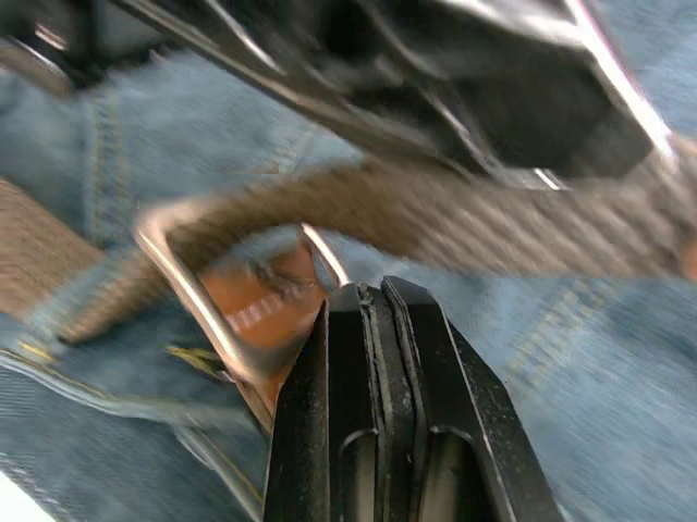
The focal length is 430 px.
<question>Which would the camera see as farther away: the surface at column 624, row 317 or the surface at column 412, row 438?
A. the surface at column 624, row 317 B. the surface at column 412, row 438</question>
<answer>A. the surface at column 624, row 317</answer>
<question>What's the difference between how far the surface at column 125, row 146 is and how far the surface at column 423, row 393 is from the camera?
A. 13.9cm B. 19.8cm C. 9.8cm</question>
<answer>A. 13.9cm</answer>
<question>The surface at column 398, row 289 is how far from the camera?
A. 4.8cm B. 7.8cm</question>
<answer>B. 7.8cm</answer>
